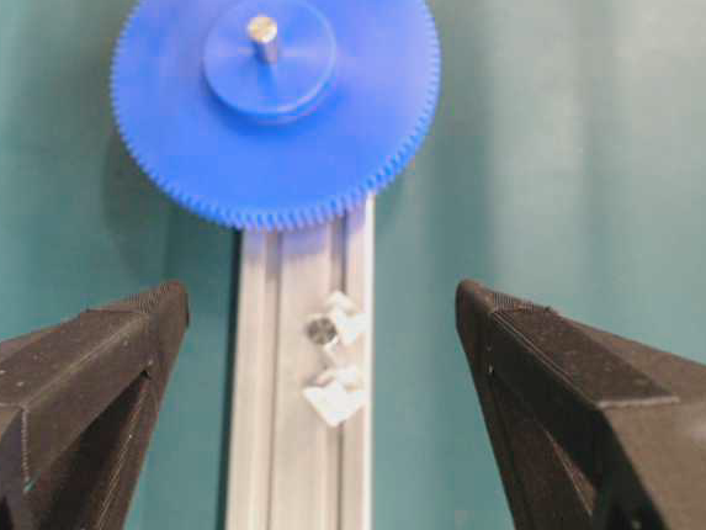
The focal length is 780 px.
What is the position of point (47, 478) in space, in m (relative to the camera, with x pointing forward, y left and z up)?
(0.125, 0.049, -0.035)

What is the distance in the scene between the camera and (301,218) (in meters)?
0.35

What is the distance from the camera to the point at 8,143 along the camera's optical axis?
16.51 inches

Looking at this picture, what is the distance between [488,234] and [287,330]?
10.9 centimetres

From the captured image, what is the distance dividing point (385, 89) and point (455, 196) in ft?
0.23

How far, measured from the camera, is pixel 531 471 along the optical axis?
0.13m

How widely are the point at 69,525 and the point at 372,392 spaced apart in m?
0.24

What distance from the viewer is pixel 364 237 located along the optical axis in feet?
1.18

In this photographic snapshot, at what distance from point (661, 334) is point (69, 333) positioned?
29.9 centimetres

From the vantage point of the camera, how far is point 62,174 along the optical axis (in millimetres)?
411

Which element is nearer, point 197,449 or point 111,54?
point 197,449

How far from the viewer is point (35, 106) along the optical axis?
1.398 ft

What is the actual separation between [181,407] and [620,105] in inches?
10.44

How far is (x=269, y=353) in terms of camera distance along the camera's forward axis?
35.3 centimetres

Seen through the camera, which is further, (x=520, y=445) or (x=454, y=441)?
(x=454, y=441)

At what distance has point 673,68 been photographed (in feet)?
1.34

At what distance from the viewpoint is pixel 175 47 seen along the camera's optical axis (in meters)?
0.37

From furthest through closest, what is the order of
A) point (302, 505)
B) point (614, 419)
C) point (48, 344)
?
point (302, 505) > point (48, 344) > point (614, 419)

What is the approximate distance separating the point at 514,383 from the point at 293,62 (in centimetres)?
25.0

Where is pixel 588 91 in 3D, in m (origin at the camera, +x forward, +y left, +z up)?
(0.406, -0.121, 0.089)

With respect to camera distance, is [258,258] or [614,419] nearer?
[614,419]

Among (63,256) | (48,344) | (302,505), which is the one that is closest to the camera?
(48,344)

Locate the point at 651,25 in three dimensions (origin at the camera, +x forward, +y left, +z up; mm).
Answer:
(419, -159, 128)
